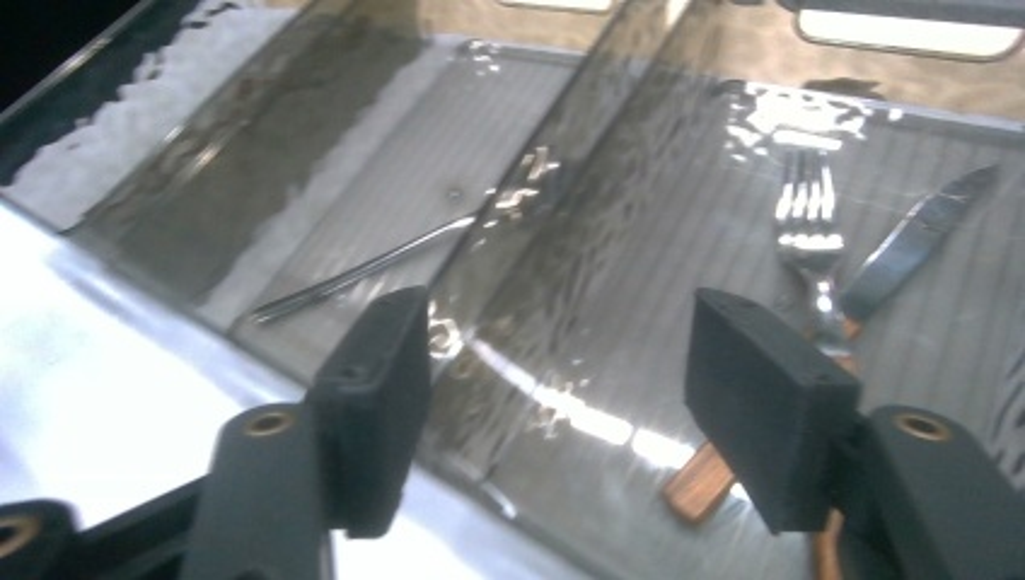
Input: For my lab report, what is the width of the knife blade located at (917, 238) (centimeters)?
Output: 1.7 centimeters.
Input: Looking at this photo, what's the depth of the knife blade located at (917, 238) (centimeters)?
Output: 22.1 centimeters.
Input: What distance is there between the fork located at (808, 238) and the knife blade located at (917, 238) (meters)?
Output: 0.041 meters.
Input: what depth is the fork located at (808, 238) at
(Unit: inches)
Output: 9.2 inches.
